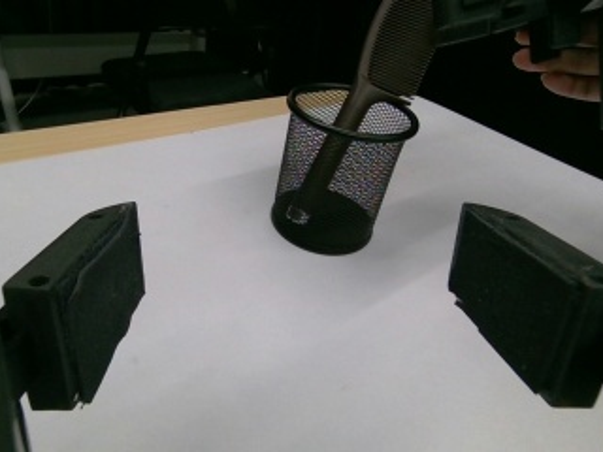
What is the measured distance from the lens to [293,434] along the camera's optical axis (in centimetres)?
19.3

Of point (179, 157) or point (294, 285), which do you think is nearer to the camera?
point (294, 285)

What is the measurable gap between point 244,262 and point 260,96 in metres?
0.913

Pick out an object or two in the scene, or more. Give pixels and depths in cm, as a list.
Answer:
- cup (343,189): 27.0 cm
- comb (398,44): 29.4 cm

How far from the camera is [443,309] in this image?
281 millimetres

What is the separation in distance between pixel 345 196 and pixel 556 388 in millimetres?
202

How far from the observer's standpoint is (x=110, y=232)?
0.272 ft

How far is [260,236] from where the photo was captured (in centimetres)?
30.5

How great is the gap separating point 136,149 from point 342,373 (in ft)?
0.898

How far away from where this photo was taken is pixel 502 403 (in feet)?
0.760

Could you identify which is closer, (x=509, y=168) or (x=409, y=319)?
(x=409, y=319)

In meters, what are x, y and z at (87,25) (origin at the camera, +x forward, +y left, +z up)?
(1.480, 0.812, 0.764)

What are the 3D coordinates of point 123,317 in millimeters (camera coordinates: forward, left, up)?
(89, 40, -21)

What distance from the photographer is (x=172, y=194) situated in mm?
323

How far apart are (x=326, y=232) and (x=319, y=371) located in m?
0.103

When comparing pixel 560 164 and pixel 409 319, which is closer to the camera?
pixel 409 319

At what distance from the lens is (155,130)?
44.3cm

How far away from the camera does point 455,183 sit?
431 millimetres
